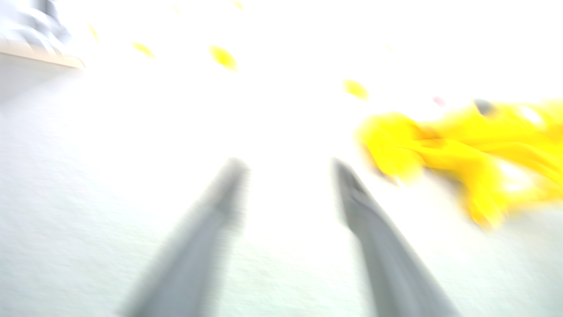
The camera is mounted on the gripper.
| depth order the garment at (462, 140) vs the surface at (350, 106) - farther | The surface at (350, 106) |
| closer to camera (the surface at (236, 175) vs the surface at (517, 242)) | The surface at (236, 175) |
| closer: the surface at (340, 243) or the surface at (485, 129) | The surface at (340, 243) |
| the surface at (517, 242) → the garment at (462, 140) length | 126 mm |
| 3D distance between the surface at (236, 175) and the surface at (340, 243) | 130 mm |
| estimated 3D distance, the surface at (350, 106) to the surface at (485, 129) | 195 mm |
